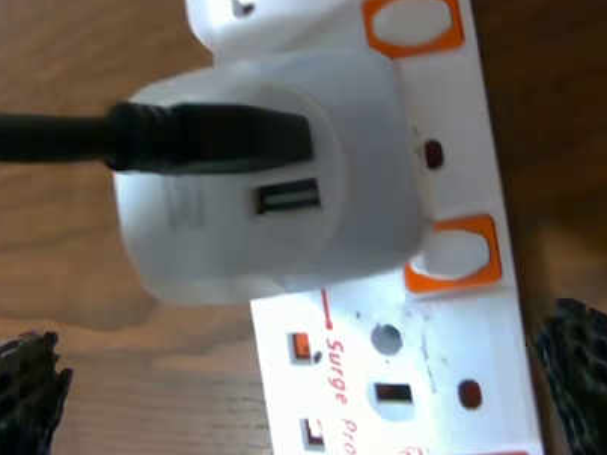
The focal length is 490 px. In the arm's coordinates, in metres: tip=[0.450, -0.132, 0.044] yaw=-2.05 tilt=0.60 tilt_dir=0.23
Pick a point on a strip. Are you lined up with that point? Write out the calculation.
Strip: pixel (407, 363)
Where the gripper would land if lowered straight down: (327, 323)
Error right in the image ≈ 0.020 m
Error up in the image ≈ -0.008 m
Image right, in the arm's axes = (cos(yaw), sin(yaw)) = (cos(-2.05), sin(-2.05)) = (-0.461, -0.887)
Image up, in the arm's axes = (-sin(yaw), cos(yaw)) = (0.887, -0.461)
Move = error right · image right + error up · image up = 0.020 · (-0.461, -0.887) + (-0.008) · (0.887, -0.461) = (-0.016, -0.014) m
Target = tip + move = (0.450, -0.132) + (-0.016, -0.014) = (0.434, -0.146) m
Length of the move = √((-0.016)² + (-0.014)²) = 0.021 m
Lined up (within 0.02 m)? 0.021 ≥ 0.02, so no
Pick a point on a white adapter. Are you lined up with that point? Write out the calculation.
White adapter: pixel (271, 192)
Where the gripper would land if lowered straight down: (327, 323)
Error right in the image ≈ 0.001 m
Error up in the image ≈ 0.033 m
Image right, in the arm's axes = (cos(yaw), sin(yaw)) = (cos(-2.05), sin(-2.05)) = (-0.461, -0.887)
Image up, in the arm's axes = (-sin(yaw), cos(yaw)) = (0.887, -0.461)
Move = error right · image right + error up · image up = 0.001 · (-0.461, -0.887) + 0.033 · (0.887, -0.461) = (0.029, -0.016) m
Target = tip + move = (0.450, -0.132) + (0.029, -0.016) = (0.479, -0.148) m
Length of the move = √(0.029² + (-0.016)²) = 0.033 m
Lined up (within 0.02 m)? 0.033 ≥ 0.02, so no
